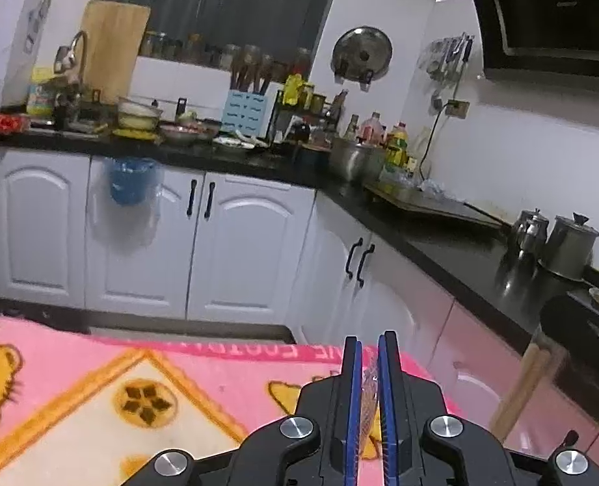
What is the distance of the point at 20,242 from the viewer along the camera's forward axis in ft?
3.969

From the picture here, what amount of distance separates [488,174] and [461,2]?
0.979 m

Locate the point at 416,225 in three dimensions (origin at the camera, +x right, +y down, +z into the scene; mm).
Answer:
(312, -49, 1042)

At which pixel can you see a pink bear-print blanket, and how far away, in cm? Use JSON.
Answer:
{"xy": [58, 427], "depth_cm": 38.7}

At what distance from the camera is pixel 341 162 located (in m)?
1.503

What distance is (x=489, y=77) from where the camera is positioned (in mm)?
1323

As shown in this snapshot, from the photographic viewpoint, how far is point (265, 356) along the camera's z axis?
2.114 feet

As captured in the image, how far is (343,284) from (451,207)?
0.409m

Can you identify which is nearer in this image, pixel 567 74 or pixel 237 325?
pixel 567 74

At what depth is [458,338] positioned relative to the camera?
0.706 m

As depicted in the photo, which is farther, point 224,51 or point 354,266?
point 224,51

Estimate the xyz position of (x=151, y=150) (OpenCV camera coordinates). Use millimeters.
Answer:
(-500, -306, 1255)

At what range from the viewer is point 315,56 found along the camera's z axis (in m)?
1.806

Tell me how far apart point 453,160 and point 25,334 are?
1.602m

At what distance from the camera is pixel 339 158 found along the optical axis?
4.962 feet

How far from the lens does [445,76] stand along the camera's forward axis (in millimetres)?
1675

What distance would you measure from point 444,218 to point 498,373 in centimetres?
63.0

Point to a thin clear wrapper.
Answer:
[371,395]
